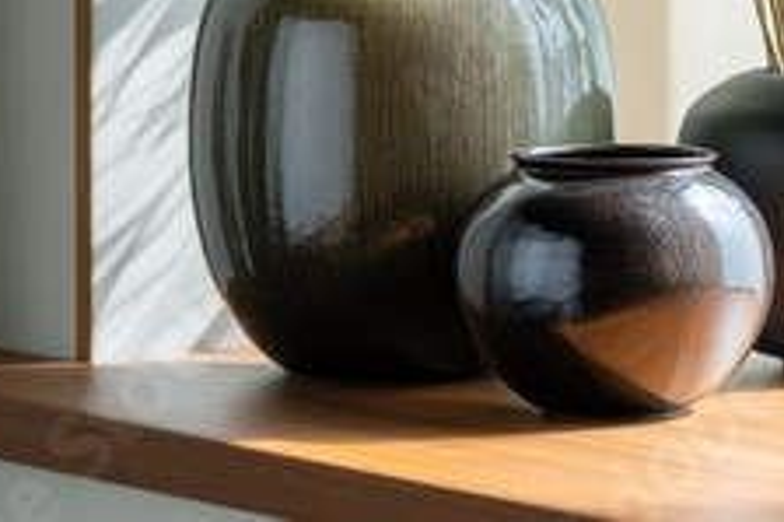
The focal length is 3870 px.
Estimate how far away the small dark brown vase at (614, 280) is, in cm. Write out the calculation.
Edge pixels: (456, 280), (773, 280)
Real size: about 18.4 cm
Apparent size = 773 - 456 = 317 px
Depth = focal length * real size / apparent size = 3870 * 18.4 / 317 = 224.6 cm
